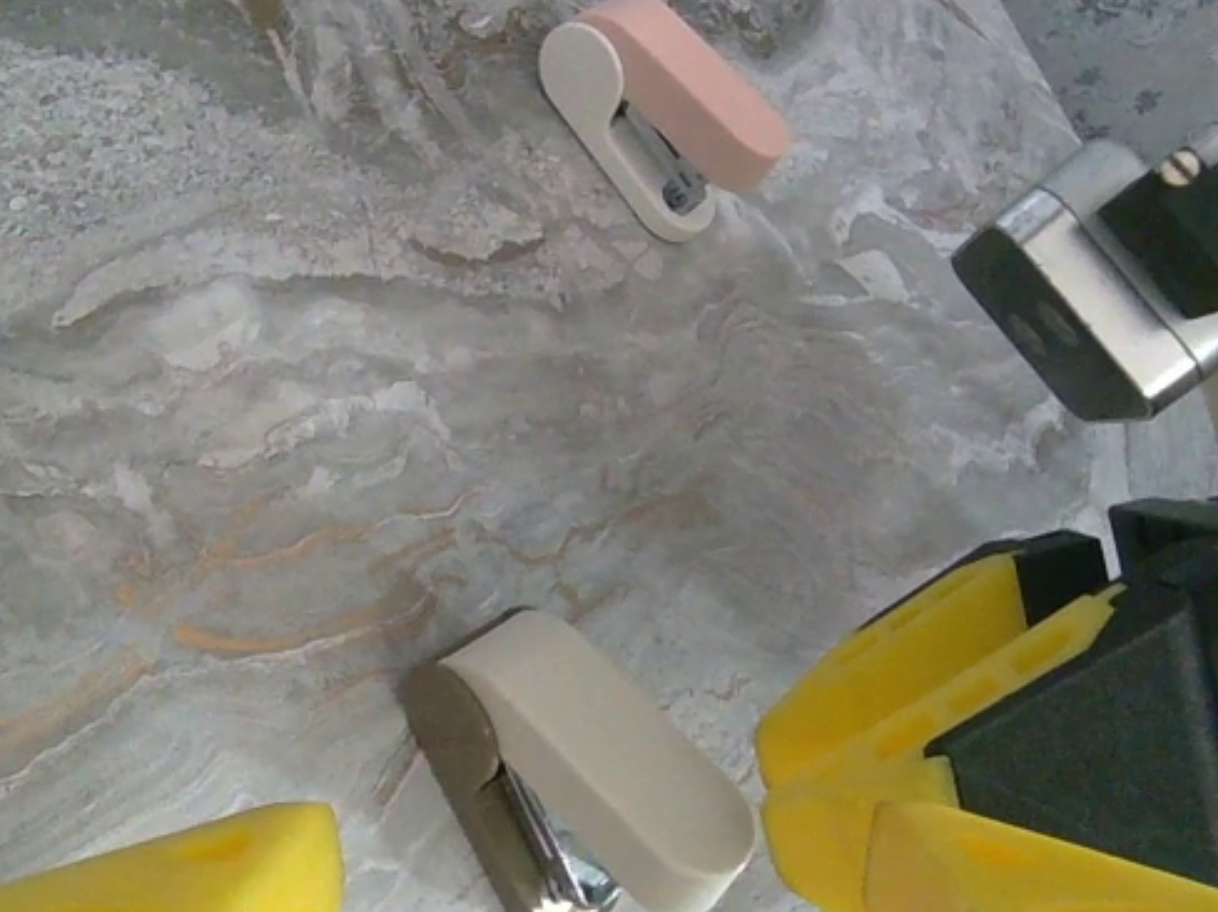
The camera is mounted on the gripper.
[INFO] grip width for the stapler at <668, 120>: 5.7 centimeters
